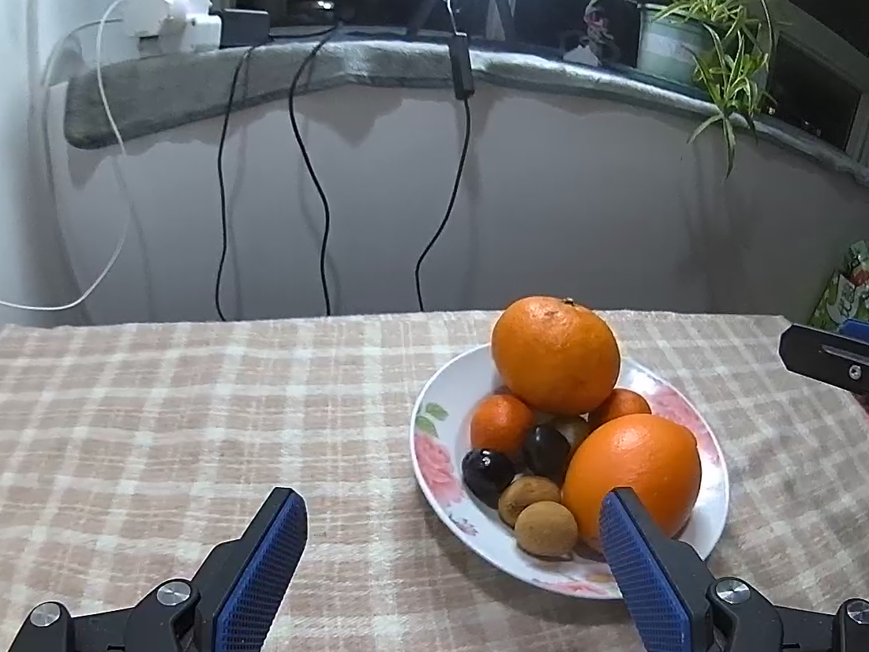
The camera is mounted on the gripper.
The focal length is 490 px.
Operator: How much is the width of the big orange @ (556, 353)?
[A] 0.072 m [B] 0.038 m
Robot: [A]
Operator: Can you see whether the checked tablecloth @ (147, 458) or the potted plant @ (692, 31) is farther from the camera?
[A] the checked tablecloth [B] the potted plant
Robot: [B]
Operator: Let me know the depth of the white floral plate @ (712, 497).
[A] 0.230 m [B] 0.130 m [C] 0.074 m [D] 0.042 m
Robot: [A]
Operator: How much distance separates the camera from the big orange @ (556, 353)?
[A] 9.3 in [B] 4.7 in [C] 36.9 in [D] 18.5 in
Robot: [A]
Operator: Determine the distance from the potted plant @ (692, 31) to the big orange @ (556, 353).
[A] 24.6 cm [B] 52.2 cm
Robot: [B]
